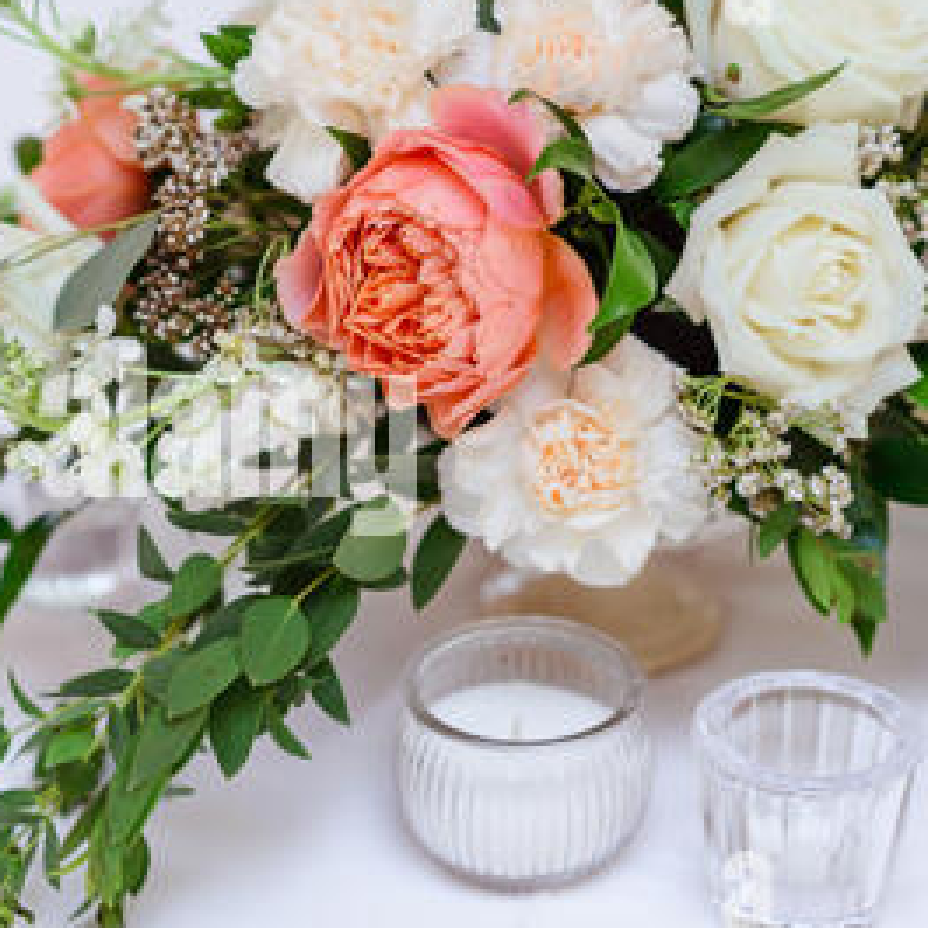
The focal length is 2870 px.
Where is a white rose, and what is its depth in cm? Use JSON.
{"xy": [807, 278], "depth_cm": 72.5}
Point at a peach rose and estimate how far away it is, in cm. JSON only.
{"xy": [446, 264], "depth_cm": 72.3}
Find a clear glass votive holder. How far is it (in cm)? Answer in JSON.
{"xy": [803, 807], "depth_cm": 74.3}
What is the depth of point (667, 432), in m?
0.75
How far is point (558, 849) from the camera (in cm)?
76.6
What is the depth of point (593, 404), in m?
0.75
